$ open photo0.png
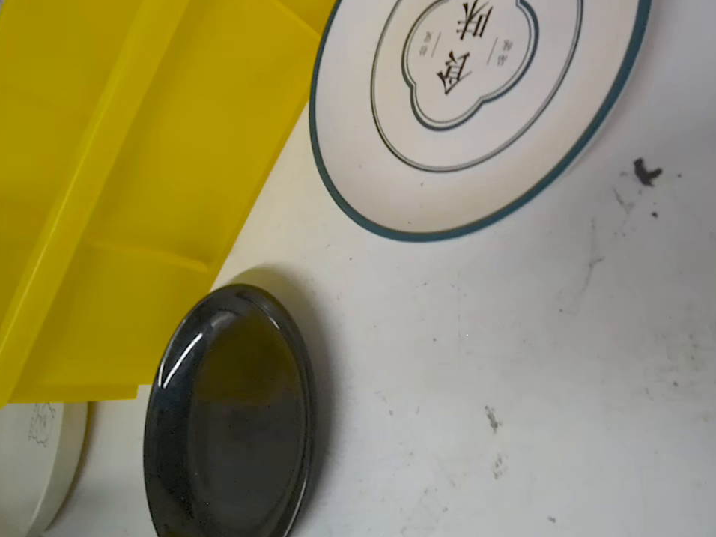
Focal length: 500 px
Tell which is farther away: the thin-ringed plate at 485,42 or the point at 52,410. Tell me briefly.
The point at 52,410, it's more distant.
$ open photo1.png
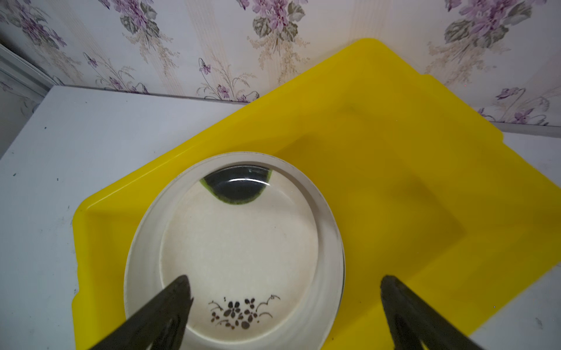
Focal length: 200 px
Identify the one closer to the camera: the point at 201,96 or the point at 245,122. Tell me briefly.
The point at 245,122 is nearer the lens.
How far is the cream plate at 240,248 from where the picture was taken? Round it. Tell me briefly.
The camera is 0.20 meters from the cream plate at 240,248.
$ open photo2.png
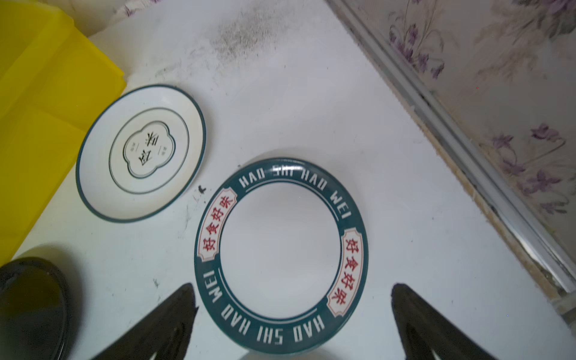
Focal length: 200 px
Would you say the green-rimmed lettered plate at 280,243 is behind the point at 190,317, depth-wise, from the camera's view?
yes
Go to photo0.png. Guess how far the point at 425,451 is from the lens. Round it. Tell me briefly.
Around 0.22 meters.
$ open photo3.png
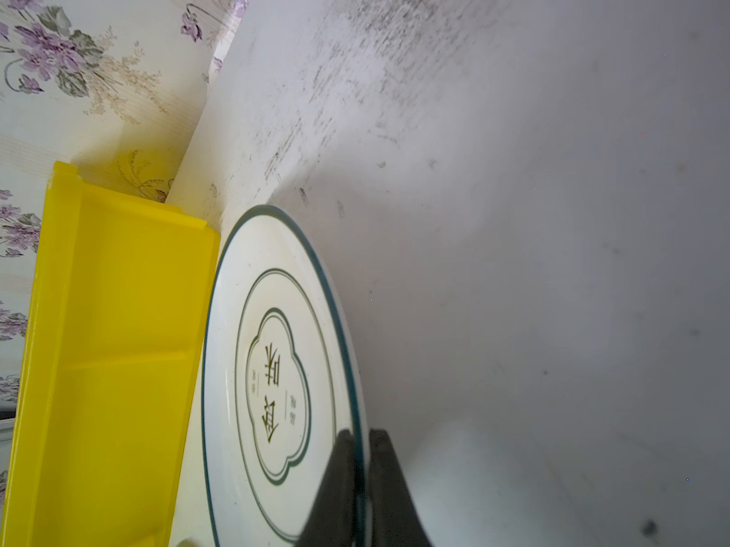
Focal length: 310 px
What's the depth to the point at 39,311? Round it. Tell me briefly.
Roughly 0.16 meters from the viewpoint.
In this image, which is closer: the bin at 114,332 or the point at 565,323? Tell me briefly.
Going with the point at 565,323.
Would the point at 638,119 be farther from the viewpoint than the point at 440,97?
no
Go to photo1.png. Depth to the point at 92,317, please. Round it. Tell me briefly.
About 0.15 meters from the camera.
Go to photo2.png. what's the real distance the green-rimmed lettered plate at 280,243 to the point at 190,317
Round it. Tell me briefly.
Around 0.14 meters.
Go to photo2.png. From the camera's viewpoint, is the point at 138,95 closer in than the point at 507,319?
no
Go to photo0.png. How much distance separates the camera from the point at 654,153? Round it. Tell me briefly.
I'd estimate 0.18 meters.
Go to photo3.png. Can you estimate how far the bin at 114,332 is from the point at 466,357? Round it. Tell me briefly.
Around 0.22 meters, point to point.
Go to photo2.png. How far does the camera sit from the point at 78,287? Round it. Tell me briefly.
Estimated at 0.24 meters.
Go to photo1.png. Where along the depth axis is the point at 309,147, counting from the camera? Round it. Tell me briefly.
It's about 0.29 meters away.
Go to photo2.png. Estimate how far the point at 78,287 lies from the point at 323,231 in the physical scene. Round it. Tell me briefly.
The distance is about 0.30 meters.
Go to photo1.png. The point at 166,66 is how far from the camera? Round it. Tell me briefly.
The camera is 0.34 meters from the point at 166,66.
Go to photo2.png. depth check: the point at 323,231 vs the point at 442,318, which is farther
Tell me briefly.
The point at 323,231, I'd say.
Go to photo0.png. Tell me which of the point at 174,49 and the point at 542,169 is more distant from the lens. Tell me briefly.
That's the point at 174,49.
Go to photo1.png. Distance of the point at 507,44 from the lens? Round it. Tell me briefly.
Depth: 0.23 meters.
